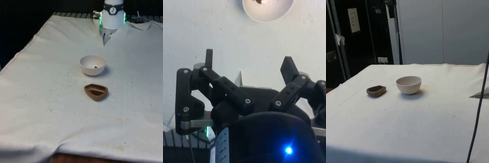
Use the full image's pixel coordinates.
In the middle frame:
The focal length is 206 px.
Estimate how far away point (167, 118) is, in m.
0.900
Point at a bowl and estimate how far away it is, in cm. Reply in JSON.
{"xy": [267, 8], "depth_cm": 53.1}
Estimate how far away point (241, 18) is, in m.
0.568
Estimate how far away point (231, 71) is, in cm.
70.3
